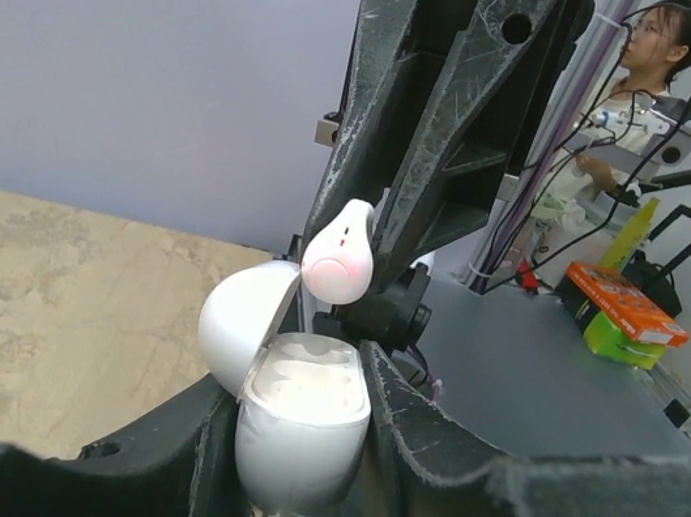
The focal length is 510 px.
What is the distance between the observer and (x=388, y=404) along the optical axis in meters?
0.094

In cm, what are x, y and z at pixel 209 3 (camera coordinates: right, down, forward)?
(-16.2, -30.4, 60.6)

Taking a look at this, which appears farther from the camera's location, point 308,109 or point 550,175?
point 550,175

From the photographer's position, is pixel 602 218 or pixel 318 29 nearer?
pixel 318 29

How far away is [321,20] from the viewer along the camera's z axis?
63.1cm

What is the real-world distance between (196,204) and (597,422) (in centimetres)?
60.7

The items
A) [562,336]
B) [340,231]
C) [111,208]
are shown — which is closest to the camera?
[340,231]

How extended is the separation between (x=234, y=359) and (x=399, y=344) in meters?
0.380

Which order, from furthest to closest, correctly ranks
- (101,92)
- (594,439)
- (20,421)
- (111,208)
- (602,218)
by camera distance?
(602,218) > (111,208) > (101,92) > (594,439) > (20,421)

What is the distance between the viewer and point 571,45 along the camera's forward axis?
0.174 m

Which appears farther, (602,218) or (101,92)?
(602,218)

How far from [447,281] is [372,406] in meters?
0.746

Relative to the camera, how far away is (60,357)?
45.0 centimetres

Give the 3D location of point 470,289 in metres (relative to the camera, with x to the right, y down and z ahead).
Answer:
(0.202, 0.050, 0.822)

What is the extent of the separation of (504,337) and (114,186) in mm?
591

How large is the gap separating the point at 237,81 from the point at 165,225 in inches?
9.22

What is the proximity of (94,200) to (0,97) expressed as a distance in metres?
0.165

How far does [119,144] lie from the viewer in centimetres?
67.6

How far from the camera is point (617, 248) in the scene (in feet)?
2.938

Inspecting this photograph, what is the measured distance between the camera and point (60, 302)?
0.509m

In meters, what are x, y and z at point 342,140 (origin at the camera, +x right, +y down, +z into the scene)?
(-0.001, -0.031, 0.133)

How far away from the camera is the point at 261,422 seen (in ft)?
0.281

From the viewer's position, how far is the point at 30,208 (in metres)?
0.627
